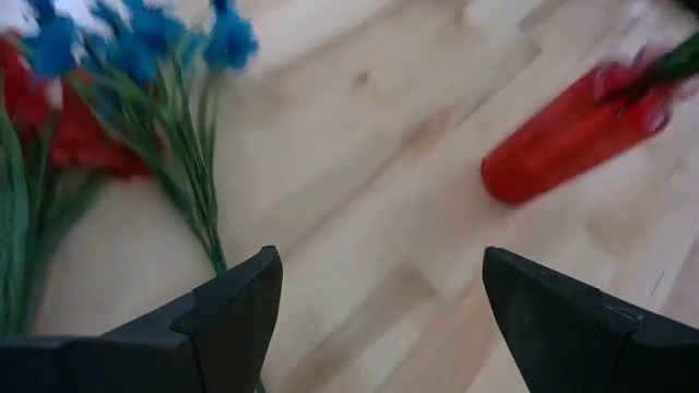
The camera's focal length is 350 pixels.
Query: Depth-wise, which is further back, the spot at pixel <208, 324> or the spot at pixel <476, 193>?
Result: The spot at pixel <476, 193>
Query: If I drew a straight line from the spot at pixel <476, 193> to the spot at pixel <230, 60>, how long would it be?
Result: 20.8 cm
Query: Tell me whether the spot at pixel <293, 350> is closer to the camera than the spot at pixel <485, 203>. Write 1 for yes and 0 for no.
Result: 1
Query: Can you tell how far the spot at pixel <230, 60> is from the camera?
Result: 23.9 cm
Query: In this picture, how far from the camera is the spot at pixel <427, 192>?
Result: 27.3 cm
